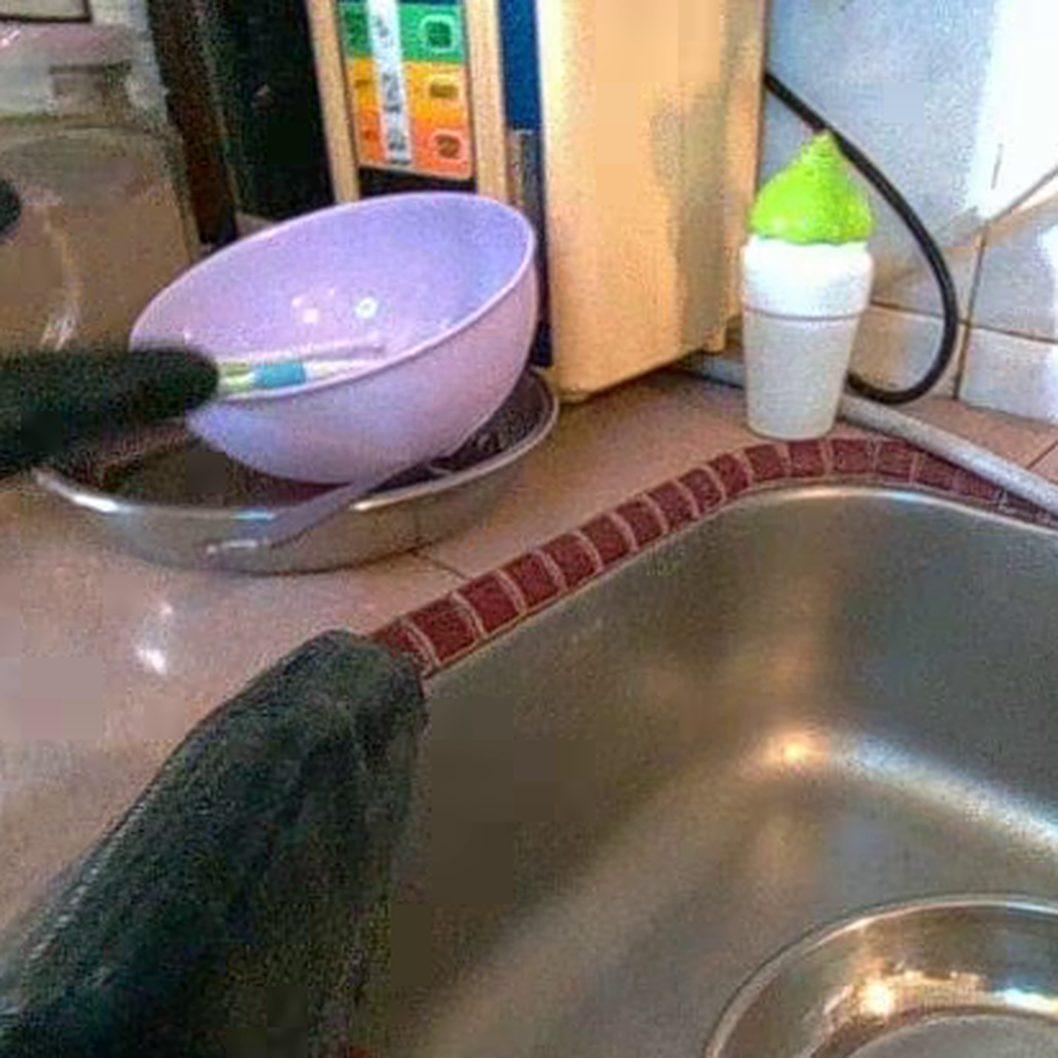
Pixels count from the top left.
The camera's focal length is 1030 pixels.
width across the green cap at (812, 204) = 1.5 in
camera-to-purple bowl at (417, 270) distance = 15.9 in
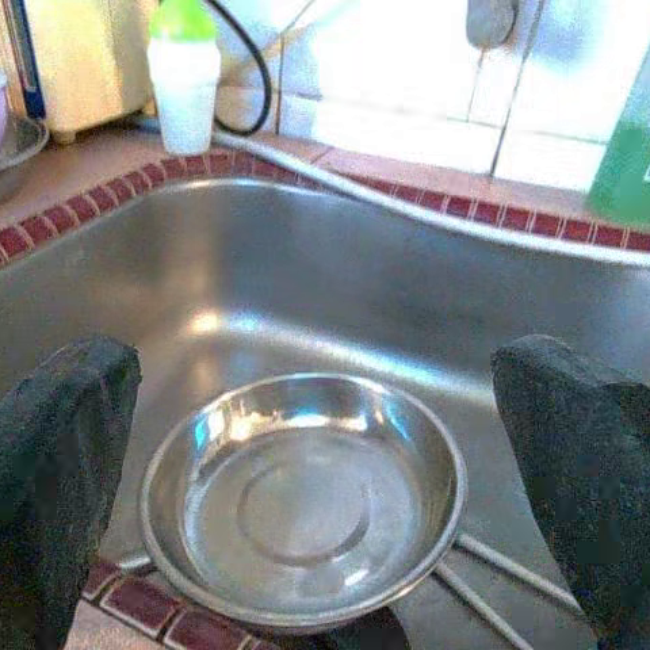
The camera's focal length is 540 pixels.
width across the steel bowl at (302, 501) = 6.3 in
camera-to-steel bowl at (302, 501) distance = 11.5 in
